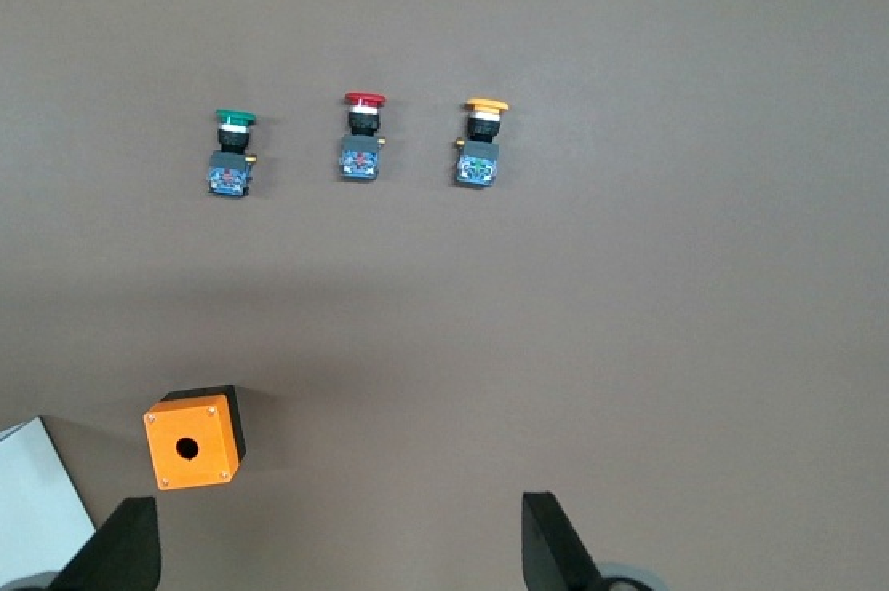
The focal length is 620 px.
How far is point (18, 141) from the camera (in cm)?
60.9
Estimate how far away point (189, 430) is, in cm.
58.3
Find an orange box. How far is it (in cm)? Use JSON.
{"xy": [194, 428], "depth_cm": 58.3}
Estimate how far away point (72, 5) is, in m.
0.587
